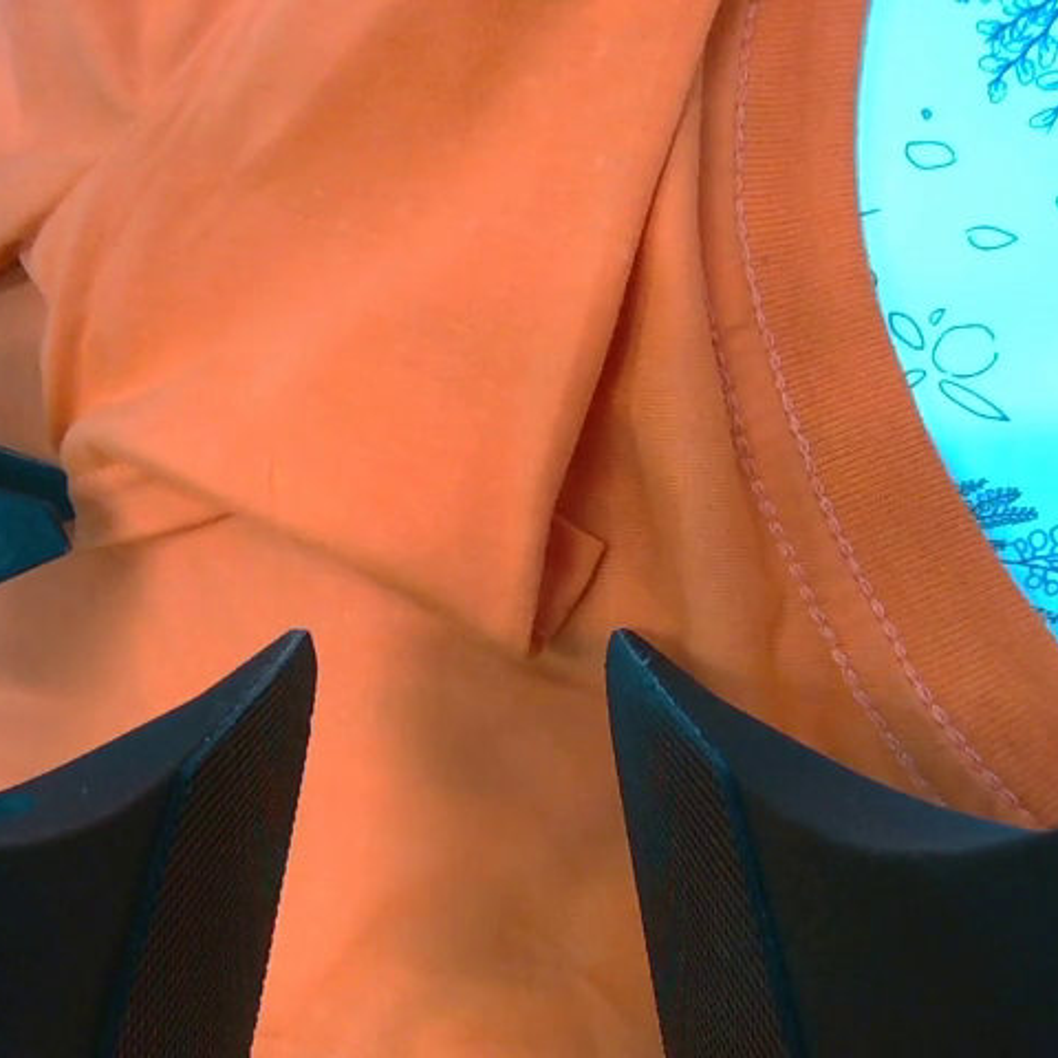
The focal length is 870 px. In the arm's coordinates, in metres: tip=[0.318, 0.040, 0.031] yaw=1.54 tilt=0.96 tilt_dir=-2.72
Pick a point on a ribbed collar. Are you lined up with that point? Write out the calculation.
Ribbed collar: pixel (796, 331)
Going straight down, the gripper lands at: (483, 643)
Offset right in the image ≈ 0.052 m
Offset up in the image ≈ 0.052 m
Image right, in the arm's axes = (cos(yaw), sin(yaw)) = (cos(1.54), sin(1.54)) = (0.031, 1.000)
Image up, in the arm's axes = (-sin(yaw), cos(yaw)) = (-1.000, 0.031)
Move = offset right * image right + offset up * image up = 0.052 * (0.031, 1.000) + 0.052 * (-1.000, 0.031) = (-0.050, 0.054) m
Goal = tip + move = (0.318, 0.040) + (-0.050, 0.054) = (0.268, 0.094) m
Distance to move = sqrt((-0.050)^2 + 0.054^2) = 0.074 m
Lined up (within 0.02 m)? 0.074 >= 0.02, so no
